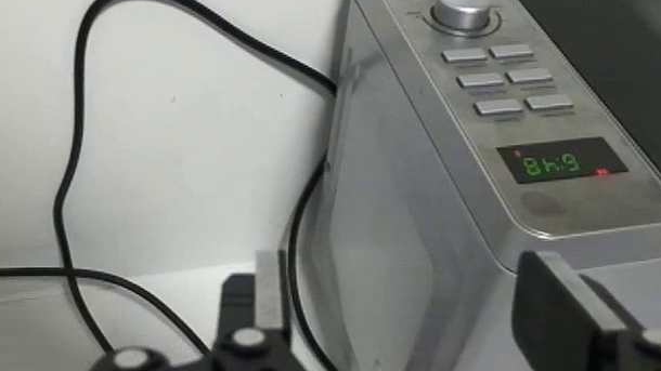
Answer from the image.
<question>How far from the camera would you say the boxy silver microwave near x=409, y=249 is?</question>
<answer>0.422 meters.</answer>
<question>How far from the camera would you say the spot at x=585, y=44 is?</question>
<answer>0.421 meters.</answer>
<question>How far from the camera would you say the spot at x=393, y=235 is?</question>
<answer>0.444 meters.</answer>
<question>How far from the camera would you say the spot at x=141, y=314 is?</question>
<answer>0.628 meters.</answer>
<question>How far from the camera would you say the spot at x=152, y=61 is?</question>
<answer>0.495 meters.</answer>
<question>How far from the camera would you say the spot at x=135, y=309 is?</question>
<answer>0.631 meters.</answer>
